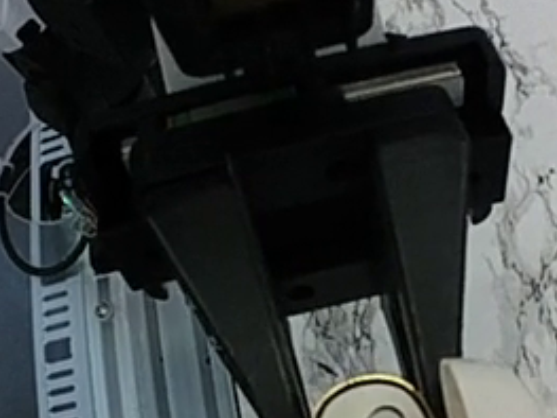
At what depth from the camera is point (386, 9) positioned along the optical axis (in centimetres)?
54.3

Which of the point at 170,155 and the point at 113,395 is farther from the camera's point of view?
the point at 113,395

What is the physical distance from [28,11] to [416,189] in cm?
28.8

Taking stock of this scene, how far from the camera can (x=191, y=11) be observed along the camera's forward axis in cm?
10.6

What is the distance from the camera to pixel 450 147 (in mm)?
146

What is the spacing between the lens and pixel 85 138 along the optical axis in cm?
16.7

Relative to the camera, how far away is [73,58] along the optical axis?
37.6 cm

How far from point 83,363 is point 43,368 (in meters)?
0.029

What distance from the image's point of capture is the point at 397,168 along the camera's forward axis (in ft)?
0.474

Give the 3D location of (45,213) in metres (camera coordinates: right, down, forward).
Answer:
(-0.166, 0.001, 0.503)

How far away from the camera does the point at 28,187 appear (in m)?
0.518

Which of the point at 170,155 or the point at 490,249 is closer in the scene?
the point at 170,155

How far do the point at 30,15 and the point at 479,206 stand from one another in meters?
0.271

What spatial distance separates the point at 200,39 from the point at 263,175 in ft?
0.149

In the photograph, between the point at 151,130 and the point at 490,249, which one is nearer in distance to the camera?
the point at 151,130

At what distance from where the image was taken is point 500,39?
0.511 m

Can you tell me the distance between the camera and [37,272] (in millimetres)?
465

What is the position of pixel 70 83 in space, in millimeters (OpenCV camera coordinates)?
(-112, -69, 384)

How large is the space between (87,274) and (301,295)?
1.013 ft

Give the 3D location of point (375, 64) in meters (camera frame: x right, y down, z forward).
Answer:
(0.022, -0.033, 0.164)
